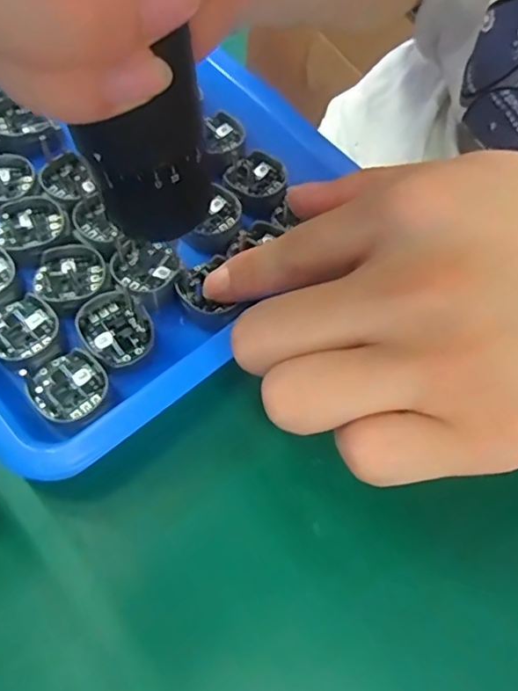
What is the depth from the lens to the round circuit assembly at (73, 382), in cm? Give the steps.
Opposite edges: (35, 407), (105, 370)
Actual size across the line of sight ≈ 2.8 cm
Size in the image = √((105 - 35)² + (407 - 370)²) = 79 px
Focal length ≈ 560 px
Distance = focal length · actual size / size in the image = 560 · 2.8 / 79 = 19.8 cm
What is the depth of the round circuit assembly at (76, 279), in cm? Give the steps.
Opposite edges: (32, 280), (111, 280)
Actual size across the line of sight ≈ 3.0 cm
Size in the image = 111 - 32 = 79 px
Distance = focal length · actual size / size in the image = 560 · 3.0 / 79 = 21.3 cm
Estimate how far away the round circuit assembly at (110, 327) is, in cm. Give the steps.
Opposite edges: (92, 298), (138, 361)
Actual size across the line of sight ≈ 2.9 cm
Size in the image = √((138 - 92)² + (361 - 298)²) = 78 px
Distance = focal length · actual size / size in the image = 560 · 2.9 / 78 = 20.8 cm
